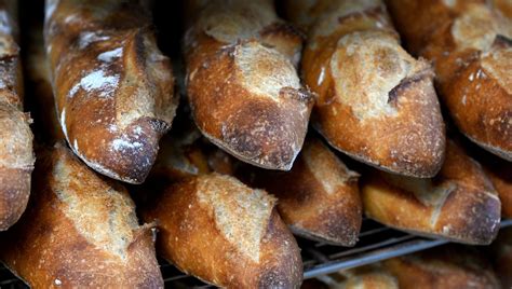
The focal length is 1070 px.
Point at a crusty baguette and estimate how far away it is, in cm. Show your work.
Pixel: (436, 201)
Opposite edges: (362, 195), (499, 205)
Apparent size = √((499 - 362)² + (205 - 195)²) = 137 px
True size ≈ 7.5 cm
Depth = focal length × true size / apparent size = 1070 × 7.5 / 137 = 58.6 cm
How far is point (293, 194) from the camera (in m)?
0.574
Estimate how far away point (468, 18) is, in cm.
62.3
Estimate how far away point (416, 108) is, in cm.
54.9
